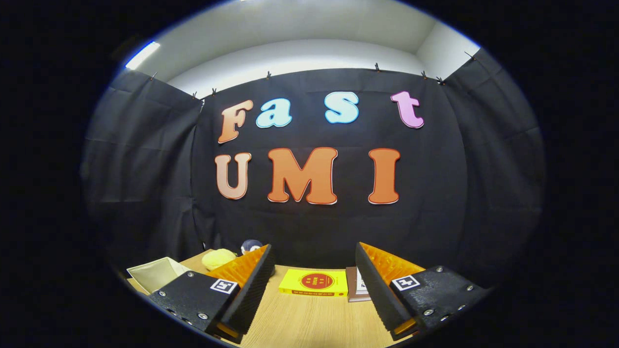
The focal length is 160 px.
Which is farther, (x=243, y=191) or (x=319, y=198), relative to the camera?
(x=243, y=191)

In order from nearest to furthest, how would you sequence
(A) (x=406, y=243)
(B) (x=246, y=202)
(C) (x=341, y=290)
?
(C) (x=341, y=290) < (A) (x=406, y=243) < (B) (x=246, y=202)

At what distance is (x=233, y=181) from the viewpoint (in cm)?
91.7

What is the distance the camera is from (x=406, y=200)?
0.680 metres

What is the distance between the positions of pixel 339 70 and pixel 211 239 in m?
1.642

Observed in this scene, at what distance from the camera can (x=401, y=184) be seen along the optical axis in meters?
0.696

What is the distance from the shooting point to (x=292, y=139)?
0.846m

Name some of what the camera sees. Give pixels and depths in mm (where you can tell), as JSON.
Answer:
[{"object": "brownish book", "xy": [356, 284], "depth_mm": 434}, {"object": "yellow soft toy", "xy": [218, 258], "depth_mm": 515}, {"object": "yellow book", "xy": [315, 282], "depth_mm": 468}, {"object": "wooden table", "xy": [308, 321]}, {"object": "pale open-topped box", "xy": [155, 273]}]

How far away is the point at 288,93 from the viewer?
0.896 meters

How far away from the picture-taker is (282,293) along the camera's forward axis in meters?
0.427

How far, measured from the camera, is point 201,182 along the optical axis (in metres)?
0.986

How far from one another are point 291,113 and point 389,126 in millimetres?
544

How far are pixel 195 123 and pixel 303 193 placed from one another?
3.696 ft

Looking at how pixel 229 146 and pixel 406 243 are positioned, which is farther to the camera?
pixel 229 146

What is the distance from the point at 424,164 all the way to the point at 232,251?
1.347 meters

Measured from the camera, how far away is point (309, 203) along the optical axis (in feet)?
2.575

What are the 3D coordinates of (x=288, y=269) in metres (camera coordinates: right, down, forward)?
(-0.092, 0.470, 0.575)

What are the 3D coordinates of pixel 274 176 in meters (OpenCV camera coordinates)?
(-0.188, 0.017, 0.843)
